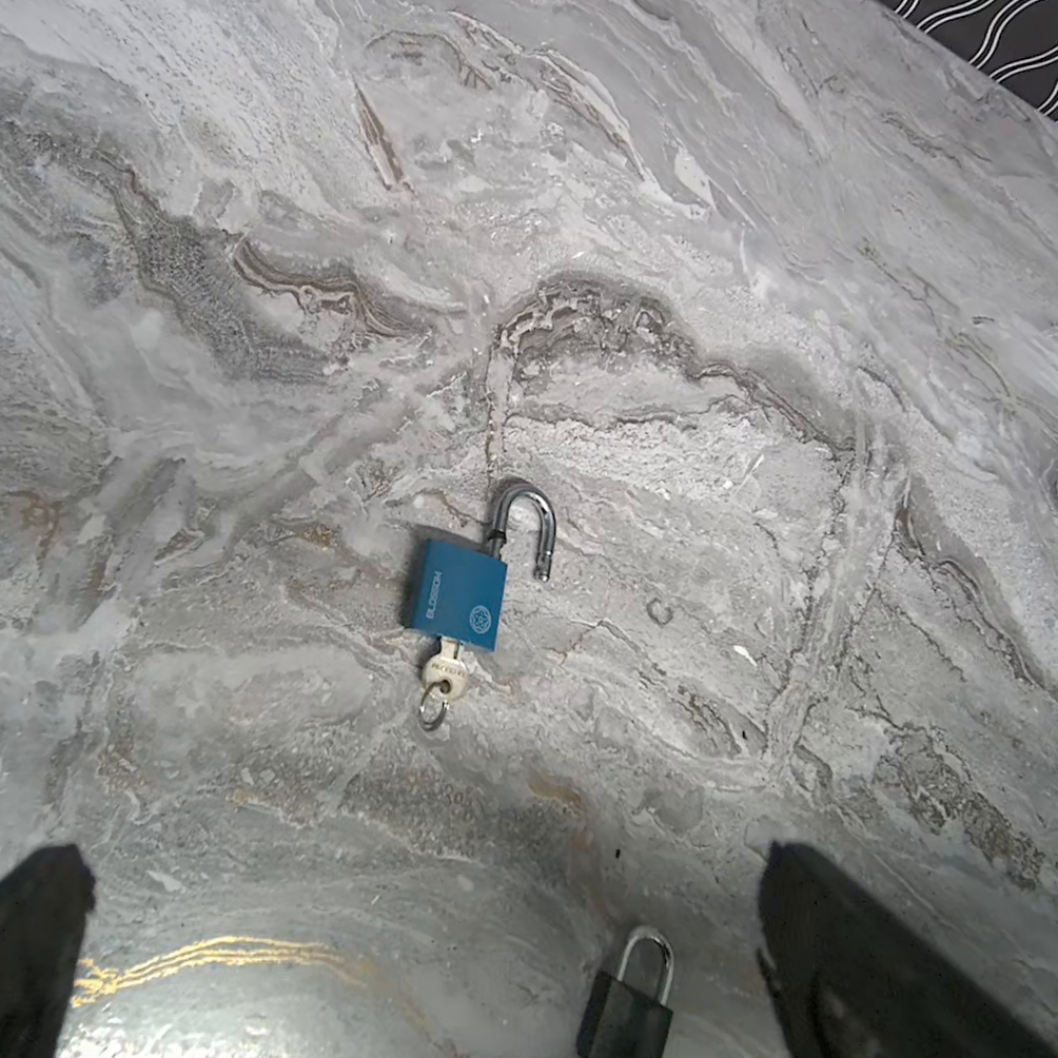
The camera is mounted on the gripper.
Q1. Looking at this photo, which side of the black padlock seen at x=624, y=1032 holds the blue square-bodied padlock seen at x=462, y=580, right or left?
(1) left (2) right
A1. (1) left

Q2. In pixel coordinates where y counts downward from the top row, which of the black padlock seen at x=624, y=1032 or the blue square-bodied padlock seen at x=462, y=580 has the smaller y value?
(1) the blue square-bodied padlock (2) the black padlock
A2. (1) the blue square-bodied padlock

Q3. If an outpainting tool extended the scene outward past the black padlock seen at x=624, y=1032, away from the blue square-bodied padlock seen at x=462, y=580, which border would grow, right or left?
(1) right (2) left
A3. (1) right

